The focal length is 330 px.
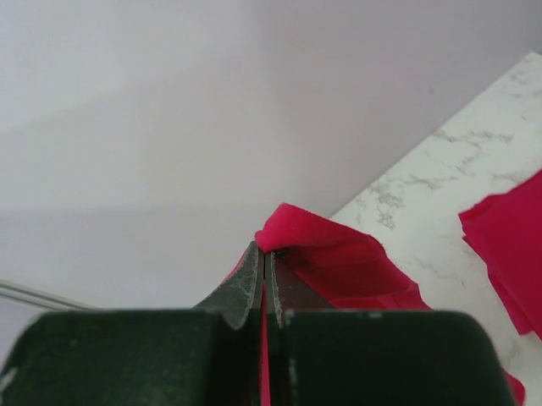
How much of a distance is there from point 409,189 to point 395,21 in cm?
29.6

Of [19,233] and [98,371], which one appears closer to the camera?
[98,371]

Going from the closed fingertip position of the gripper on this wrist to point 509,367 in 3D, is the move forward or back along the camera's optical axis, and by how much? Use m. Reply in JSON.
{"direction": "forward", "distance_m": 0.248}

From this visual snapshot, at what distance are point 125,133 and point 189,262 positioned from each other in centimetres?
37.3

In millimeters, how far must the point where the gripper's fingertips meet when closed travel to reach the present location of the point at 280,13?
457

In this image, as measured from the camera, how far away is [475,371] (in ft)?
0.099

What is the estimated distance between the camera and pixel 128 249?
2.568 feet

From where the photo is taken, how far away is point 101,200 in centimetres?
67.9

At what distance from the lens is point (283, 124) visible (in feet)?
2.009

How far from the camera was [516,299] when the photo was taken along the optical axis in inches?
15.52

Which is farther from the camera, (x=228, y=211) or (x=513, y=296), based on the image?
(x=228, y=211)

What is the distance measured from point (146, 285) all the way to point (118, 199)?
0.299 metres

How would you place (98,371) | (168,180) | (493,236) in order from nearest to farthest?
(98,371), (493,236), (168,180)

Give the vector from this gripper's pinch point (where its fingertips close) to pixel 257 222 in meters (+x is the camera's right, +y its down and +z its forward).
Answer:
(-0.027, 0.024, 0.622)

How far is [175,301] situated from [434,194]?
0.724 metres

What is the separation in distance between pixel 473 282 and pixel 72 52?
2.243 ft

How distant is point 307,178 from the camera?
2.296 feet

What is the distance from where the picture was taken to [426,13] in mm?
512

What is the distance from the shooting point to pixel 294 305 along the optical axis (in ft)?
0.262

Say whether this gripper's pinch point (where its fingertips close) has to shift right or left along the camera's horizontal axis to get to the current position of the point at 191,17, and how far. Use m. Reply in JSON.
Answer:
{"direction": "left", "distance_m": 0.112}

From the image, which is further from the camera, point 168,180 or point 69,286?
point 69,286

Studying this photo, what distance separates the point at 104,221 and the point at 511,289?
28.75 inches

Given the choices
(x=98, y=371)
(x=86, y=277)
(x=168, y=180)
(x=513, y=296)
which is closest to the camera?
(x=98, y=371)

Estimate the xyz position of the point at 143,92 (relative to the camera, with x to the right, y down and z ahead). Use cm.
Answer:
(-20.9, -18.4, 54.5)

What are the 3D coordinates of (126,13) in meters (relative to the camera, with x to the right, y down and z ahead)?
(-0.204, -0.273, 0.467)

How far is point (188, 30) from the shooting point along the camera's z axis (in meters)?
0.491

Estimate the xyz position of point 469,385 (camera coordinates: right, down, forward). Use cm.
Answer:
(1.8, 1.6, 2.9)
